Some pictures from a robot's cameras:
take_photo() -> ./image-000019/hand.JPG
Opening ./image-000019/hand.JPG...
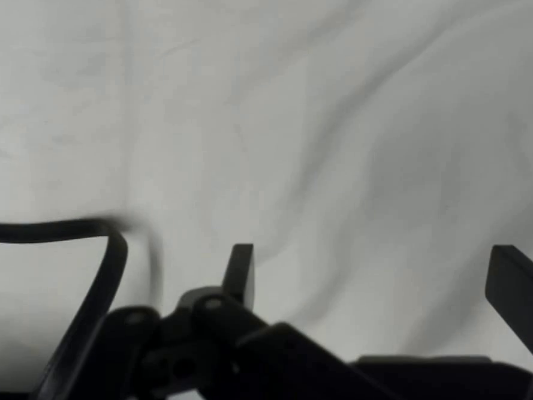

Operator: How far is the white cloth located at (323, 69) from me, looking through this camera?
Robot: 27.1cm
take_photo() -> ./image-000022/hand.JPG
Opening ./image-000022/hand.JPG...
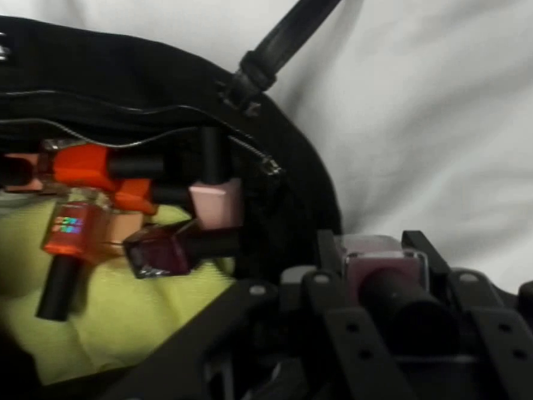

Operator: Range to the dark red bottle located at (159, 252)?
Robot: 26.2cm
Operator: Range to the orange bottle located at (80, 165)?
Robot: 26.8cm
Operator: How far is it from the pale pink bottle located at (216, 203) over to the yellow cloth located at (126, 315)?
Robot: 9.0cm
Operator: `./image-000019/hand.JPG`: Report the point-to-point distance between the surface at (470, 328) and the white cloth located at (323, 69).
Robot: 19.1cm
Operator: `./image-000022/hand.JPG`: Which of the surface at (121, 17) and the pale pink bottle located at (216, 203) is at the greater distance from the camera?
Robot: the surface at (121, 17)
